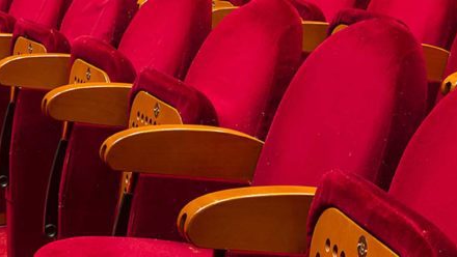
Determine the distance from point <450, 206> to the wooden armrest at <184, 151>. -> Approximately 77 cm
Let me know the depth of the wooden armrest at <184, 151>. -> Approximately 325 cm
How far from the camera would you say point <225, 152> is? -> Approximately 328 cm
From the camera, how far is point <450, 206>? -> Approximately 270 cm
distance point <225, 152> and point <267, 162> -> Approximately 11 cm
